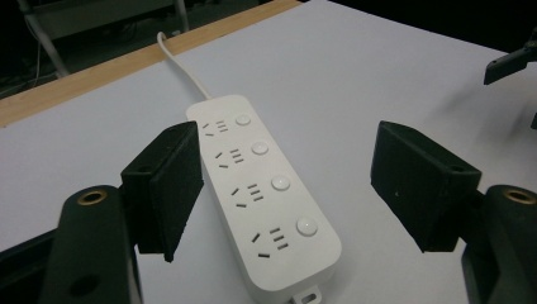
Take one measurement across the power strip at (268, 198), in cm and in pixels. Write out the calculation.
Physical size: about 6.9 cm
Opposite edges: (222, 216), (304, 186)
Size in pixels = sqrt((304 - 222)^2 + (216 - 186)^2) = 87 px
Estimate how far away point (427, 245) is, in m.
0.080
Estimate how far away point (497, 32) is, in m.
0.582
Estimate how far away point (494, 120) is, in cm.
32.7
